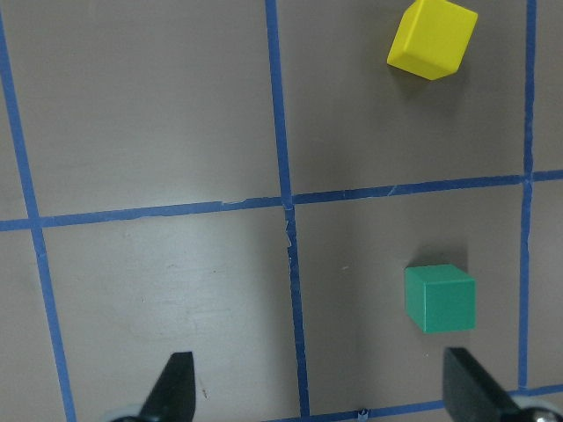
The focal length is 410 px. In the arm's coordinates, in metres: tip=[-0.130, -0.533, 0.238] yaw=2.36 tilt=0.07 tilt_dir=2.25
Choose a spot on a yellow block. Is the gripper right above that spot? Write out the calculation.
Yellow block: at (428, 47)
Spot straight below the gripper: (281, 242)
Gap right in the image ≈ 0.120 m
Gap up in the image ≈ 0.167 m
Image right, in the arm's axes = (cos(yaw), sin(yaw)) = (cos(2.36), sin(2.36)) = (-0.710, 0.704)
Image up, in the arm's axes = (-sin(yaw), cos(yaw)) = (-0.704, -0.710)
Move = gap right × image right + gap up × image up = 0.120 × (-0.710, 0.704) + 0.167 × (-0.704, -0.710) = (-0.203, -0.034) m
Goal = tip + move = (-0.130, -0.533) + (-0.203, -0.034) = (-0.333, -0.567) m
Distance to move = √((-0.203)² + (-0.034)²) = 0.206 m
Lined up (within 0.02 m)? 0.206 ≥ 0.02, so no
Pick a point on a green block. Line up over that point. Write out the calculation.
Green block: at (438, 290)
Spot straight below the gripper: (281, 242)
Gap right in the image ≈ 0.137 m
Gap up in the image ≈ -0.040 m
Image right, in the arm's axes = (cos(yaw), sin(yaw)) = (cos(2.36), sin(2.36)) = (-0.710, 0.704)
Image up, in the arm's axes = (-sin(yaw), cos(yaw)) = (-0.704, -0.710)
Move = gap right × image right + gap up × image up = 0.137 × (-0.710, 0.704) + (-0.040) × (-0.704, -0.710) = (-0.069, 0.125) m
Goal = tip + move = (-0.130, -0.533) + (-0.069, 0.125) = (-0.199, -0.408) m
Distance to move = √((-0.069)² + 0.125²) = 0.143 m
Lined up already (within 0.02 m)? 0.143 ≥ 0.02, so no
